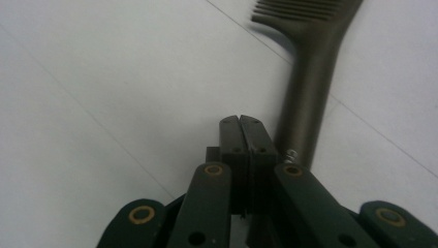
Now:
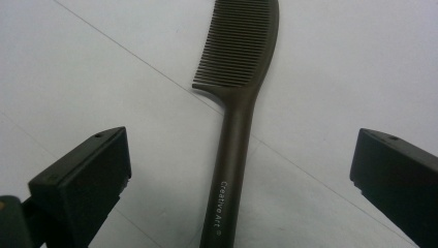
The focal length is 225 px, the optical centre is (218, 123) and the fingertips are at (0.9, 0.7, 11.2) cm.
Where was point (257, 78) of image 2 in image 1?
[348, 9]
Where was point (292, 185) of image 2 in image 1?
[379, 164]
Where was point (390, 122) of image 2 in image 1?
out of view
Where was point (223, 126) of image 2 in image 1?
[292, 77]
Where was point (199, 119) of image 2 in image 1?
[258, 66]
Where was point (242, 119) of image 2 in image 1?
[321, 66]
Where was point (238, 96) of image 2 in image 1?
[316, 35]
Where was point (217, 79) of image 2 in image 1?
[287, 10]
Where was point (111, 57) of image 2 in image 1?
out of view
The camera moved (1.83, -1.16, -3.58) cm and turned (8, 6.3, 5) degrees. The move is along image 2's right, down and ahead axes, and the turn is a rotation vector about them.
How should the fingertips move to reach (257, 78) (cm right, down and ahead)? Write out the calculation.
Match in image 1: (348, 9)
Lens distortion: small
With the camera's turn undone = (348, 9) rotated by (-8, -6.3, -5) degrees = (303, 42)
Disparity in x = 303 - 257 = 46 px
Pixels from centre = 303 - 218 = 85 px
Depth = (focal length * move right - pixels from centre * move ahead) / disparity = (225 * 1.83 - 85 * (-3.58)) / 46 = (411.75 - (-304.3)) / 46 = 716.05 / 46 = 15.6 cm
Right of the camera = (x - centre x) * depth / focal length = (257 - 218) * 15.6 / 225 = 2.7 cm
Down from the camera = (y - centre y) * depth / focal length = (78 - 123) * 15.6 / 225 = -3.1 cm
From the fingertips = (right, down, depth) - fingertips = (2.7, -3.1, 15.6) - (0.9, 0.7, 11.2) = (1.8, -3.8, 4.4) cm
Between the fingers? no
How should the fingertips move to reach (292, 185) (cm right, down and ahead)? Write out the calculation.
Match in image 1: (379, 164)
Lens distortion: small
With the camera's turn undone = (379, 164) rotated by (-8, -6.3, -5) degrees = (352, 181)
Disparity in x = 352 - 292 = 60 px
Pixels from centre = 352 - 218 = 134 px
Depth = (focal length * move right - pixels from centre * move ahead) / disparity = (225 * 1.83 - 134 * (-3.58)) / 60 = (411.75 - (-479.72)) / 60 = 891.47 / 60 = 14.9 cm
Right of the camera = (x - centre x) * depth / focal length = (292 - 218) * 14.9 / 225 = 4.9 cm
Down from the camera = (y - centre y) * depth / focal length = (185 - 123) * 14.9 / 225 = 4.1 cm
From the fingertips = (right, down, depth) - fingertips = (4.9, 4.1, 14.9) - (0.9, 0.7, 11.2) = (4.0, 3.4, 3.7) cm
Between the fingers? no
